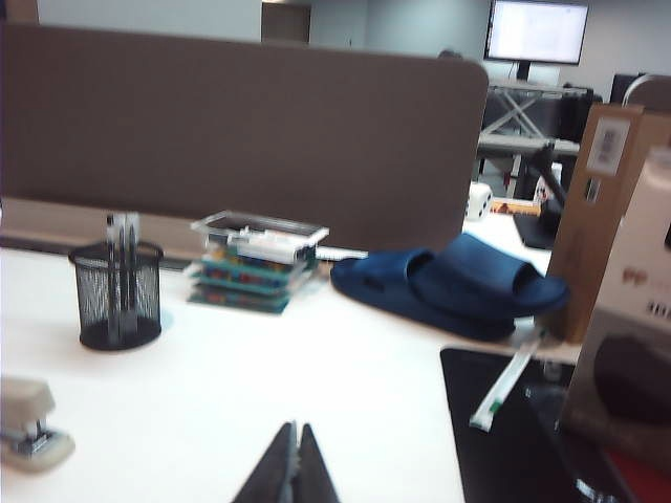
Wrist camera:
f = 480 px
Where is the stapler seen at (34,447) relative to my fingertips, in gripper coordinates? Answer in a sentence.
Move 22.4 cm to the left, 23.1 cm down and 15.9 cm forward.
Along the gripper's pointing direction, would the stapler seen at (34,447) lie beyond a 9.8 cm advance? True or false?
True
